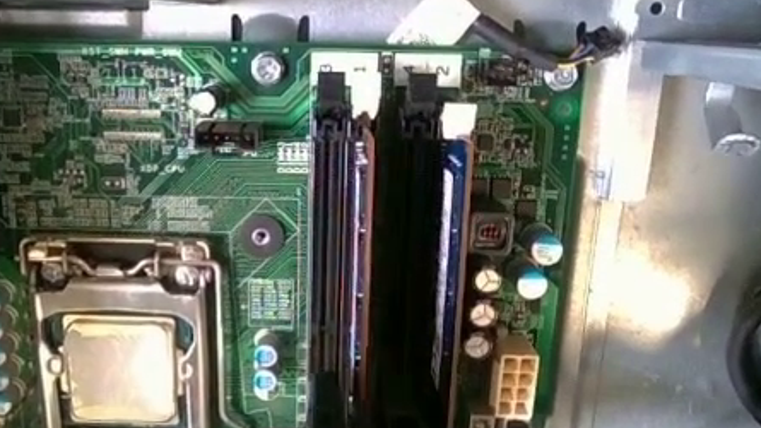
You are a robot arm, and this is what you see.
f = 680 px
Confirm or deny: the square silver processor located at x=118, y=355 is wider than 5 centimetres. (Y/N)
N.
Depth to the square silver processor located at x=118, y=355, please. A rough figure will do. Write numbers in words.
Eighteen centimetres.
